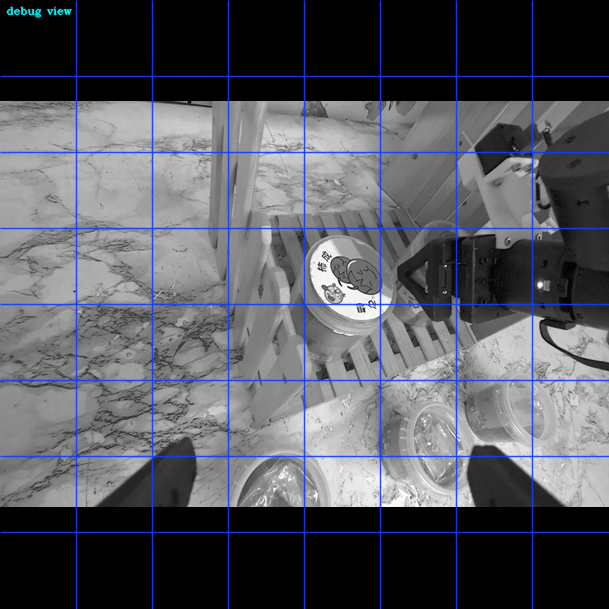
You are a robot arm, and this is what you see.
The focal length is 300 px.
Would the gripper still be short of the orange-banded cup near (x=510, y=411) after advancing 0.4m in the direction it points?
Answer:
No.
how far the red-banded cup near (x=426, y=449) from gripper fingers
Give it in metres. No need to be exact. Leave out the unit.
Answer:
0.19
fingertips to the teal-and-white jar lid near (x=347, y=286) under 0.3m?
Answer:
Yes.
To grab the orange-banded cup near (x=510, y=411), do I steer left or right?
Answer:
right
